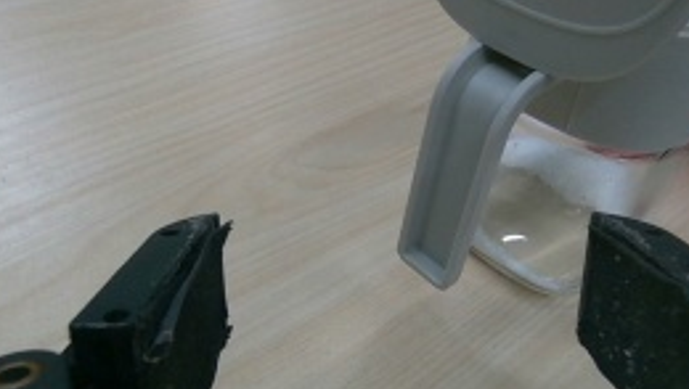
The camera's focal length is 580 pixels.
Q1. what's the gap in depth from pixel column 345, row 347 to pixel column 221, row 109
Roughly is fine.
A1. 4 inches

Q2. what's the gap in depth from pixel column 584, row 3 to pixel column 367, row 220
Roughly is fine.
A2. 4 inches

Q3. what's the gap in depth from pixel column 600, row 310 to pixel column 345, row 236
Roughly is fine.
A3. 5 inches

